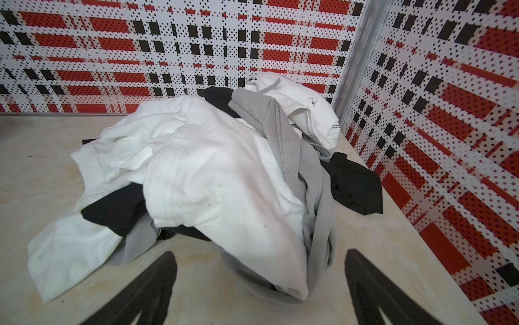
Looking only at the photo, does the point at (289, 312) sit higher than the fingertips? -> no
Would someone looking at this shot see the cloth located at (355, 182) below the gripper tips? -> no
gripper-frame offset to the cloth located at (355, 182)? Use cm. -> 16.7 right; 8.9 down; 20.1 forward
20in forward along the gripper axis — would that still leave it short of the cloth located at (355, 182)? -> no
